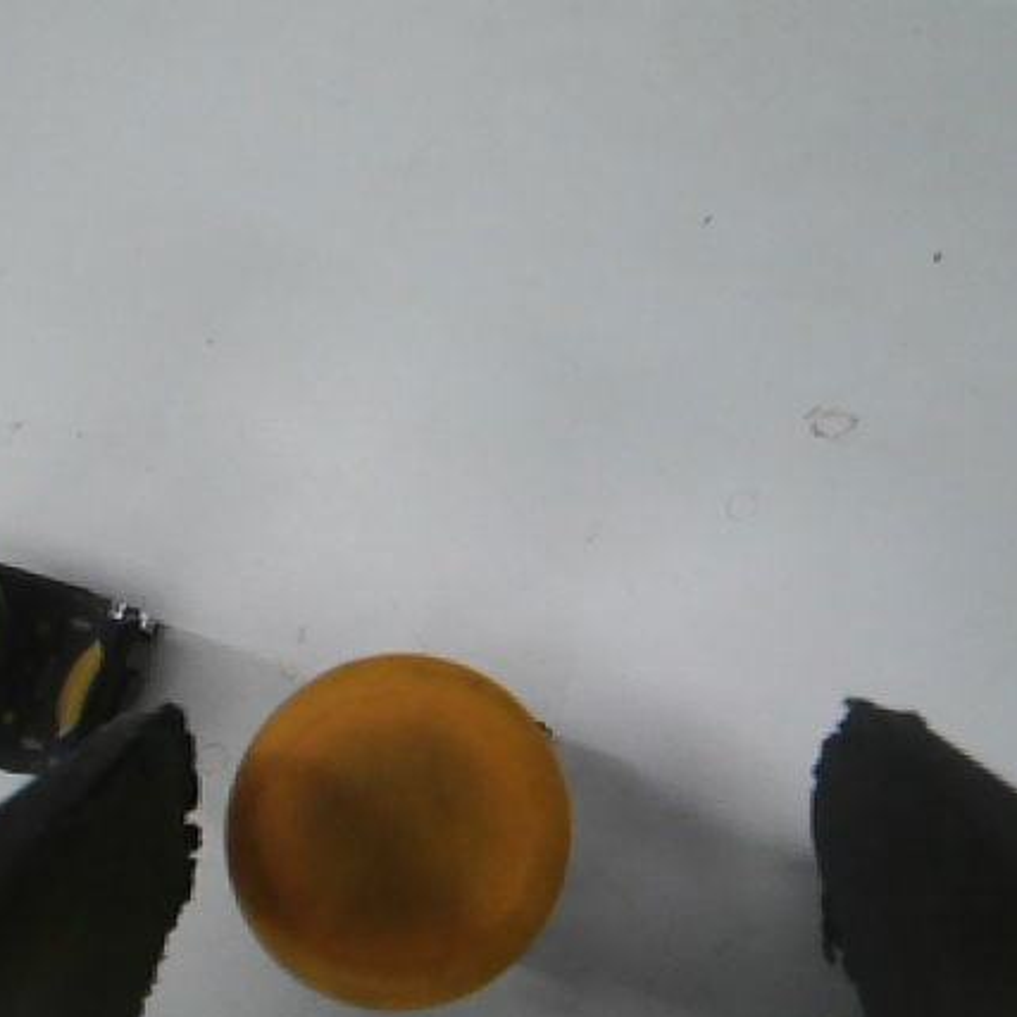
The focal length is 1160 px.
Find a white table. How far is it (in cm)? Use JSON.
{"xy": [579, 284], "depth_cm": 22.9}
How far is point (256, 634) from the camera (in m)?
0.211
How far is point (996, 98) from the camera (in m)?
0.238
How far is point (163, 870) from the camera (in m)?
0.120
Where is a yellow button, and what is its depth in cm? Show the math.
Position in the image: (398, 827)
Edges: (400, 653), (400, 1011)
Apparent size = 1011 − 653 = 358 px
Physical size ≈ 3.8 cm
Depth = focal length × physical size ÷ apparent size = 1160 × 3.8 ÷ 358 = 12.3 cm
